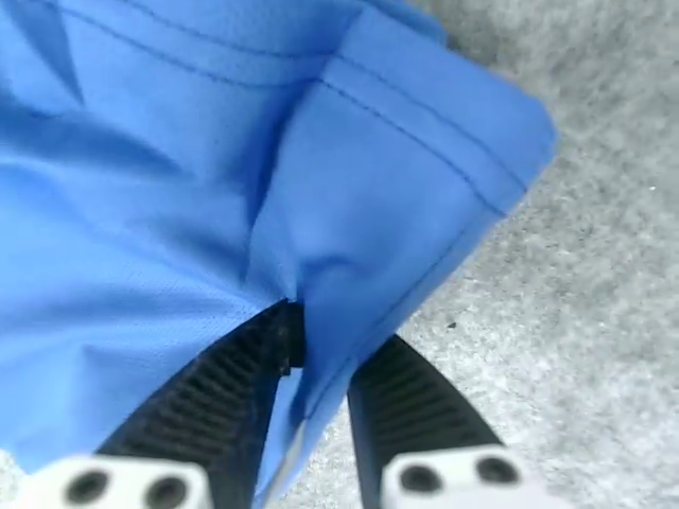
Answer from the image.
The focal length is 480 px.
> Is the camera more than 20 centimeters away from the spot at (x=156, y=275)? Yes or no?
No.
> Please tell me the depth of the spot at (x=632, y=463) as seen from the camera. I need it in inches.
Approx. 6.2 inches.
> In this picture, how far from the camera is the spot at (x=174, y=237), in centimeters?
Approx. 13.6 centimeters.
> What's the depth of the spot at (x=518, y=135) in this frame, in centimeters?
Approx. 11.0 centimeters.
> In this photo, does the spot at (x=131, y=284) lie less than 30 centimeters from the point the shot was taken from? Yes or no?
Yes.
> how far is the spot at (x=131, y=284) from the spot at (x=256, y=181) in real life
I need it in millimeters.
Approx. 51 millimeters.
